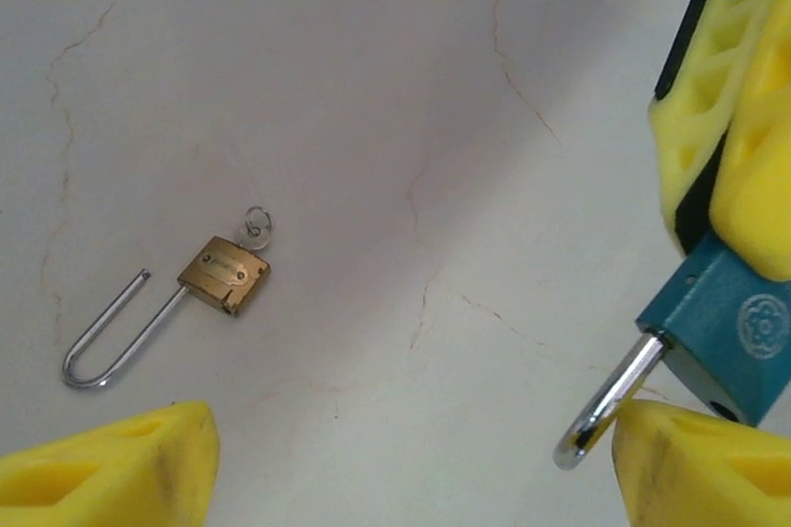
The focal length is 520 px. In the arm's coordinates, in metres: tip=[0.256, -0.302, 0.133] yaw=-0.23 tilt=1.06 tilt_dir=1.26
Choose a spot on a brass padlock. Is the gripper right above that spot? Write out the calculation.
Brass padlock: at (224, 274)
Going straight down, the gripper lands at: (367, 512)
Offset right in the image ~ -0.064 m
Offset up in the image ~ 0.086 m
Image right, in the arm's axes = (cos(yaw), sin(yaw)) = (cos(-0.23), sin(-0.23)) = (0.974, -0.228)
Image up, in the arm's axes = (-sin(yaw), cos(yaw)) = (0.228, 0.974)
Move = offset right * image right + offset up * image up = -0.064 * (0.974, -0.228) + 0.086 * (0.228, 0.974) = (-0.043, 0.098) m
New position = tip + move = (0.256, -0.302) + (-0.043, 0.098) = (0.213, -0.204) m
Length of the move = sqrt((-0.043)**2 + 0.098**2) = 0.107 m
Lined up (within 0.02 m)? 0.107 >= 0.02, so no
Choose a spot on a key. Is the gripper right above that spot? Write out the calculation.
Key: at (256, 227)
Going straight down, the gripper lands at: (367, 512)
Offset right in the image ~ -0.057 m
Offset up in the image ~ 0.115 m
Image right, in the arm's axes = (cos(yaw), sin(yaw)) = (cos(-0.23), sin(-0.23)) = (0.974, -0.228)
Image up, in the arm's axes = (-sin(yaw), cos(yaw)) = (0.228, 0.974)
Move = offset right * image right + offset up * image up = -0.057 * (0.974, -0.228) + 0.115 * (0.228, 0.974) = (-0.029, 0.125) m
New position = tip + move = (0.256, -0.302) + (-0.029, 0.125) = (0.227, -0.177) m
Length of the move = sqrt((-0.029)**2 + 0.125**2) = 0.128 m
Lined up (within 0.02 m)? 0.128 >= 0.02, so no
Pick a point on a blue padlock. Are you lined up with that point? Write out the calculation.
Blue padlock: at (729, 336)
Going straight down, the gripper lands at: (367, 512)
Offset right in the image ~ 0.043 m
Offset up in the image ~ 0.007 m
Image right, in the arm's axes = (cos(yaw), sin(yaw)) = (cos(-0.23), sin(-0.23)) = (0.974, -0.228)
Image up, in the arm's axes = (-sin(yaw), cos(yaw)) = (0.228, 0.974)
Move = offset right * image right + offset up * image up = 0.043 * (0.974, -0.228) + 0.007 * (0.228, 0.974) = (0.043, -0.003) m
New position = tip + move = (0.256, -0.302) + (0.043, -0.003) = (0.299, -0.305) m
Length of the move = sqrt(0.043**2 + (-0.003)**2) = 0.043 m
Lined up (within 0.02 m)? 0.043 >= 0.02, so no
